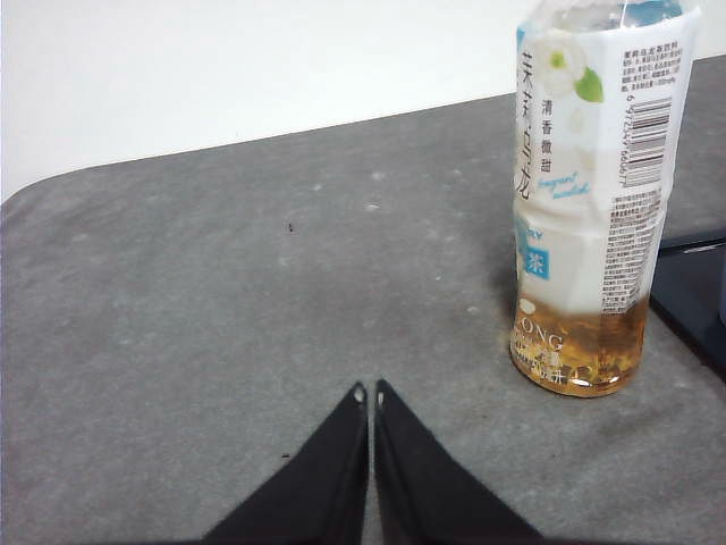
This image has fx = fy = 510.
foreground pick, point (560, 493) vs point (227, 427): point (560, 493)
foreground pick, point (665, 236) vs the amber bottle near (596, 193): the amber bottle near (596, 193)
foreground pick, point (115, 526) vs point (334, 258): point (115, 526)
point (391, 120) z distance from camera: 665 mm
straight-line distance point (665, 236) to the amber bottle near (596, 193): 204 mm
